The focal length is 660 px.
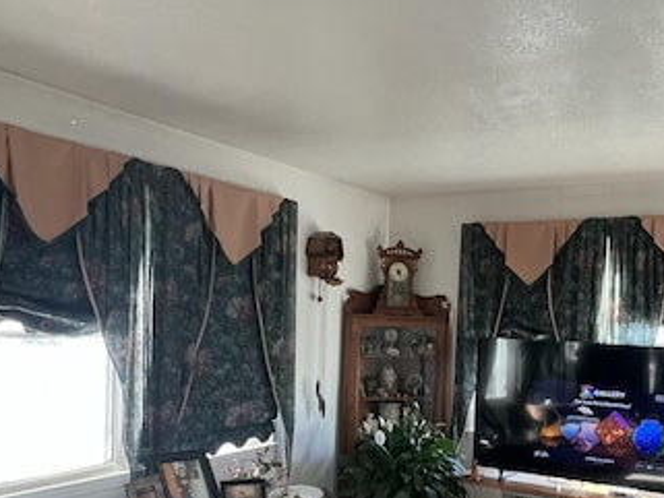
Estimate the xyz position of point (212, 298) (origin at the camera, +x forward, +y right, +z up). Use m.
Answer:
(3.76, -0.63, -0.29)

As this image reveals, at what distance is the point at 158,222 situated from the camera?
356 centimetres

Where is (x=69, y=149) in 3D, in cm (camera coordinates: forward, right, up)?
(322, -111, 41)

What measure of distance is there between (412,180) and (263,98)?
1.72 metres

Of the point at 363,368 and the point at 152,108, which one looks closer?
the point at 152,108

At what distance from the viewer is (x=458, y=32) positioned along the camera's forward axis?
2200 millimetres

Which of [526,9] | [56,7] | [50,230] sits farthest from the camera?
[50,230]

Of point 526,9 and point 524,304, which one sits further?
point 524,304

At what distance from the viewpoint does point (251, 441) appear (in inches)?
156

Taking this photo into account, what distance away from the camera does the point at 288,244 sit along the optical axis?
419 cm

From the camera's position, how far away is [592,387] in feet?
12.4

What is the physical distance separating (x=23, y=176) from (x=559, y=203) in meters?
3.16

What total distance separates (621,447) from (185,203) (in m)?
2.80

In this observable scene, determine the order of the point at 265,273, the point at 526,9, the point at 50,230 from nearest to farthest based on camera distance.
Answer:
the point at 526,9 → the point at 50,230 → the point at 265,273

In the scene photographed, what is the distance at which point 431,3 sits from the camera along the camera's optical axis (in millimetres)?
2026

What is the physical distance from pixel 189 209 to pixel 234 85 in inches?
37.6

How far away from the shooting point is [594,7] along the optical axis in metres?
1.93

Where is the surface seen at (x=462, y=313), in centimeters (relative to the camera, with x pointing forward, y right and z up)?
(468, 94, -47)

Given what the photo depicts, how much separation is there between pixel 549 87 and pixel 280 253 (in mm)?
2030

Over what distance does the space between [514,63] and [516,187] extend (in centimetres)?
228

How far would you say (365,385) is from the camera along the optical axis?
15.2 ft

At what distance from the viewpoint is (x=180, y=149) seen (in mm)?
3775
